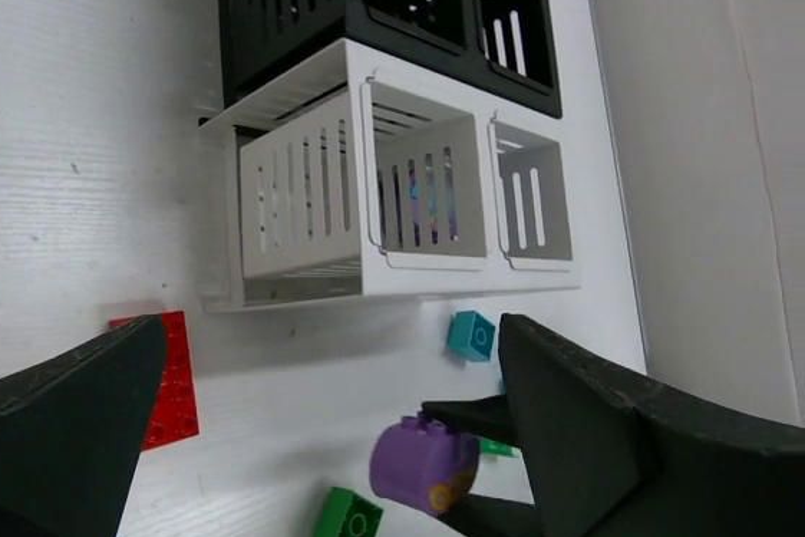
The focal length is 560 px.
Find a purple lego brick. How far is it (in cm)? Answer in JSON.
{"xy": [424, 464], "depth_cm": 26.4}
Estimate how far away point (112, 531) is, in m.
0.119
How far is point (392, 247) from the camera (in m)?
0.327
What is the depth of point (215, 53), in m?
0.341
